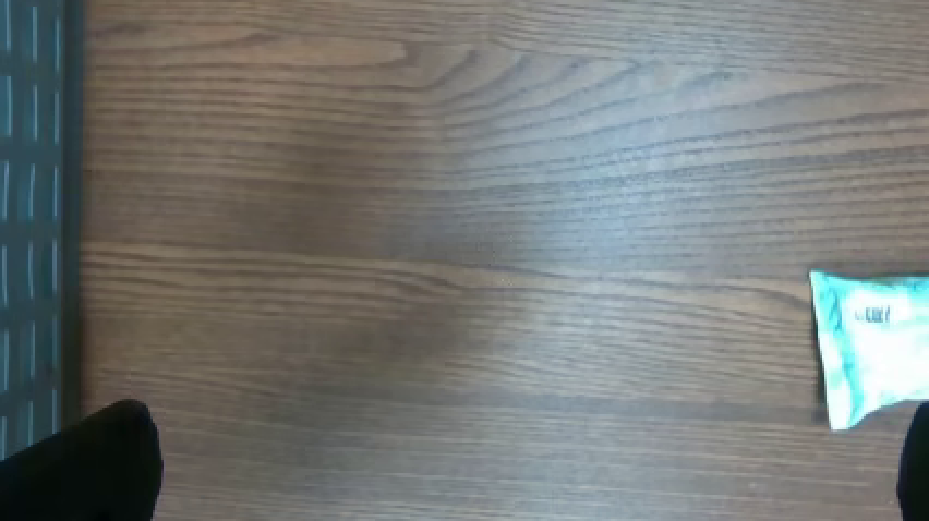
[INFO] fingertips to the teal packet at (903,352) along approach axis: 25.1 centimetres.
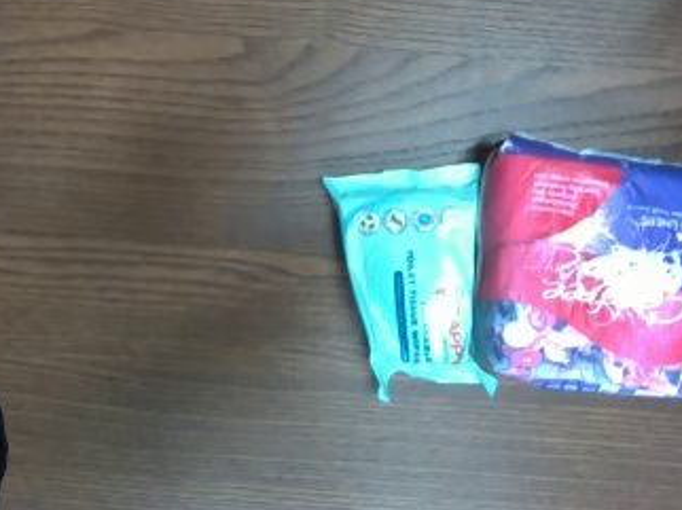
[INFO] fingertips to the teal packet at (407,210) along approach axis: 26.1 centimetres.
